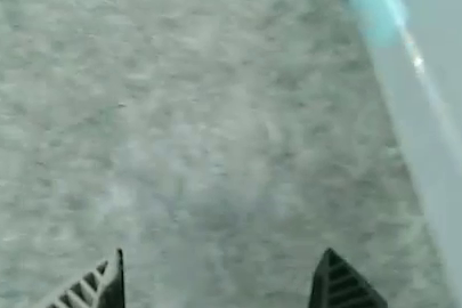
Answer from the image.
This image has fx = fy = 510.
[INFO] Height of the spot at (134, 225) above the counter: 0.0 cm.
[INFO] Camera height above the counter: 18.8 cm.
